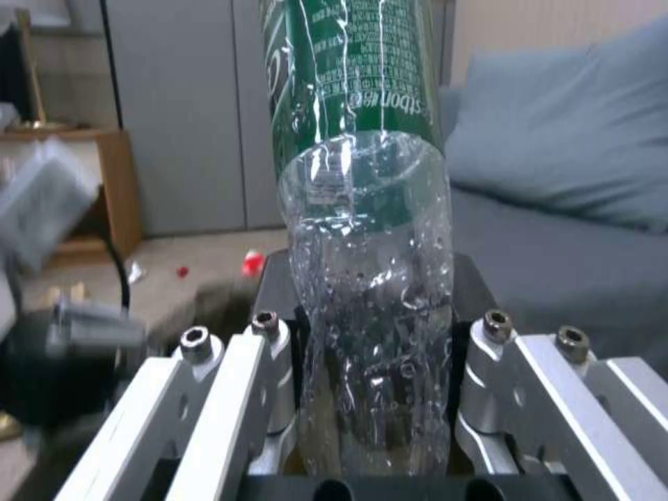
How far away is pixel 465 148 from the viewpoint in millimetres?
1103

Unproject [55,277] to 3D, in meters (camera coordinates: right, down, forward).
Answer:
(-1.162, 0.079, 1.407)

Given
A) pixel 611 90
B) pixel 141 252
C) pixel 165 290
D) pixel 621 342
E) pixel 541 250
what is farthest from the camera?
pixel 141 252

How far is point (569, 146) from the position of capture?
865 millimetres

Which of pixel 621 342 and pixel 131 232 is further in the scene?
pixel 131 232

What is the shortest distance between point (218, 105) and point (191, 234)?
52.1 cm

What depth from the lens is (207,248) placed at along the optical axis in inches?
64.63

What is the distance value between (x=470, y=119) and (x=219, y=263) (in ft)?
3.57

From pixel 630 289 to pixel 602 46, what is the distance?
2.110 ft

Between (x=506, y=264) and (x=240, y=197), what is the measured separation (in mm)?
1465

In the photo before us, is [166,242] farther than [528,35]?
Yes

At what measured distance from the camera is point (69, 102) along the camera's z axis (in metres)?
1.56

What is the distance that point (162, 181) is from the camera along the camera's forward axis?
171.2cm

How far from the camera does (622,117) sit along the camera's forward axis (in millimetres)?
813

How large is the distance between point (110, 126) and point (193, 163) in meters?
0.38

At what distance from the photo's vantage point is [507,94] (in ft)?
3.47

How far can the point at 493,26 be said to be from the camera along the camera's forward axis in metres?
1.50

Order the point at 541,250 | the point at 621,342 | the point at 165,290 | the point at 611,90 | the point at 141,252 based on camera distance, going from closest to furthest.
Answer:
the point at 621,342 → the point at 541,250 → the point at 611,90 → the point at 165,290 → the point at 141,252

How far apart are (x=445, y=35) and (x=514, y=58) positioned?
843mm

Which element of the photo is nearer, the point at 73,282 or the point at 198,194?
the point at 73,282

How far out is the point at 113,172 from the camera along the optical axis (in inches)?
59.88

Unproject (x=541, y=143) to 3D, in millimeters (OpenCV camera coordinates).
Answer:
(560, -220, 920)

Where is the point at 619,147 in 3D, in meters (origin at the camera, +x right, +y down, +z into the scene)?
(0.670, -0.185, 0.796)
